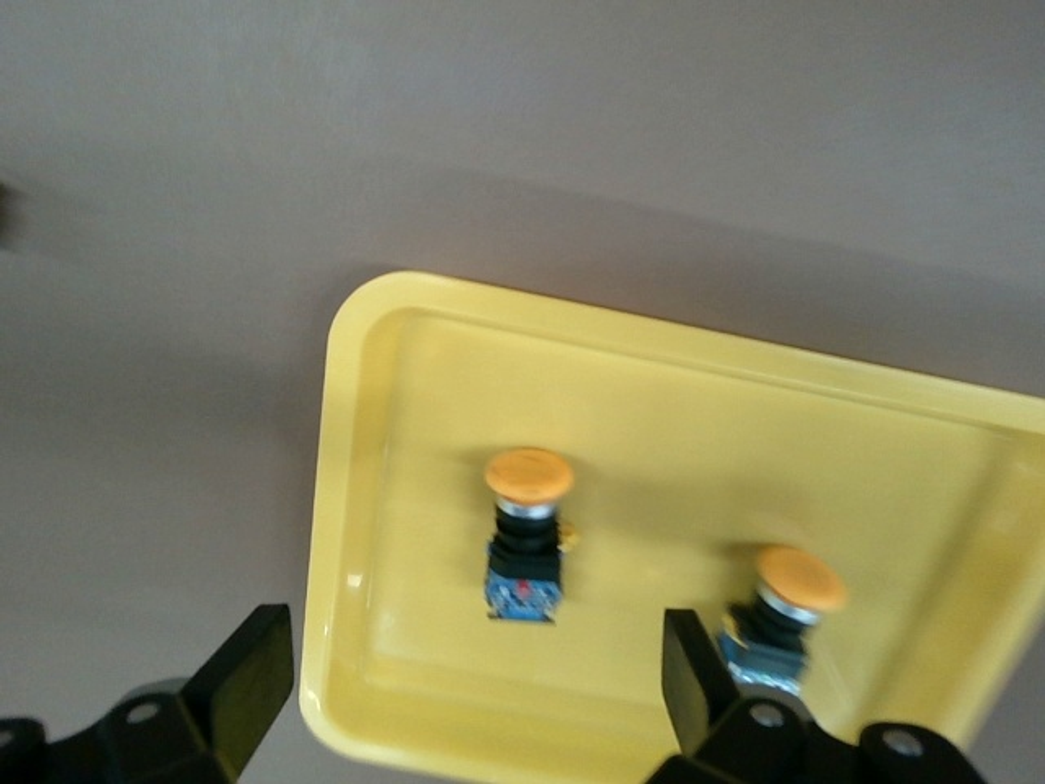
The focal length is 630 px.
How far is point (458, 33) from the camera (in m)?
0.243
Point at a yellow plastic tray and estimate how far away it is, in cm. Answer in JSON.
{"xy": [712, 445], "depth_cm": 29.3}
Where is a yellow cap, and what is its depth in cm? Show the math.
Pixel: (528, 477)
Endpoints: (485, 476), (572, 476)
Span in pixels = 572 - 485 = 87 px
Real span ~ 3.9 cm
Distance from the camera = focal length * real span / span in pixels = 630 * 3.9 / 87 = 28.2 cm
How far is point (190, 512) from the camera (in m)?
0.319
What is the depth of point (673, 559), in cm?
31.5
